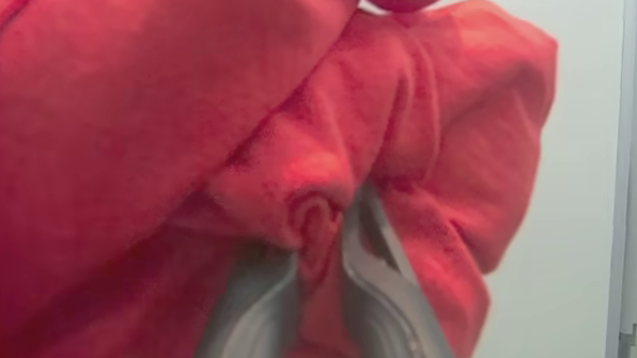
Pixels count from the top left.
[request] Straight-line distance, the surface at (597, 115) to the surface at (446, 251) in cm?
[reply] 85.6 centimetres
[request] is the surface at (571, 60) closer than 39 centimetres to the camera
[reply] no
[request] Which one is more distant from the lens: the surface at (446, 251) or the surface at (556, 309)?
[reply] the surface at (556, 309)
